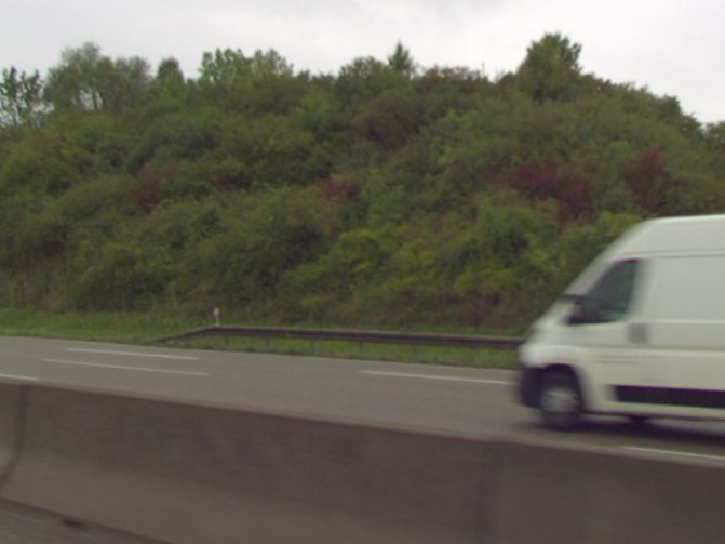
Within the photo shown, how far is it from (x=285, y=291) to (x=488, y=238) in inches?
341

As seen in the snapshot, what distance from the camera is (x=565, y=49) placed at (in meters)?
53.9

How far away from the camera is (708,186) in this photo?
36132 mm

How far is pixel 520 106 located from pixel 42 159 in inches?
1189

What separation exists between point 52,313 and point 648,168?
2699 cm

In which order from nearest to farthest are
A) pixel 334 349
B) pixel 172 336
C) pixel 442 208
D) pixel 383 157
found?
pixel 334 349
pixel 172 336
pixel 442 208
pixel 383 157

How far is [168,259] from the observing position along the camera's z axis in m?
45.6

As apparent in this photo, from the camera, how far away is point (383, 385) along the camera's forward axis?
19.6 m

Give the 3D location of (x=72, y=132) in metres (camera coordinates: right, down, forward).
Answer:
(-18.15, -8.52, 68.27)

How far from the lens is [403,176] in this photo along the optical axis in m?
45.3

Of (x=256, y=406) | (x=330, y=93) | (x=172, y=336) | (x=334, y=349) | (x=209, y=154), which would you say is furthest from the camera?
(x=330, y=93)

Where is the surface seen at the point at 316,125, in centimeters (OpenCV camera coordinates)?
(-222, -688, 5214)

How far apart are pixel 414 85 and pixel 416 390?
37658 mm

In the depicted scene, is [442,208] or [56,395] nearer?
[56,395]

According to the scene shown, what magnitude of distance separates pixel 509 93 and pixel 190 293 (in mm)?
18447

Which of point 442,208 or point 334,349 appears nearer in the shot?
point 334,349

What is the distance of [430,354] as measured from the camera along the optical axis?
29.3 meters

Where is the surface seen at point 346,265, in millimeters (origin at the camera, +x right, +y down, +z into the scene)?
(-554, -217, 37988)

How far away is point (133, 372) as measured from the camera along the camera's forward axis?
21.4 m

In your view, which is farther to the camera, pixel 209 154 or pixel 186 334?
pixel 209 154

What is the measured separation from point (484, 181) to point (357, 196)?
6447 mm

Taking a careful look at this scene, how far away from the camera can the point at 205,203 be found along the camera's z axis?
50971 millimetres

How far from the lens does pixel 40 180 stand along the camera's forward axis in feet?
201
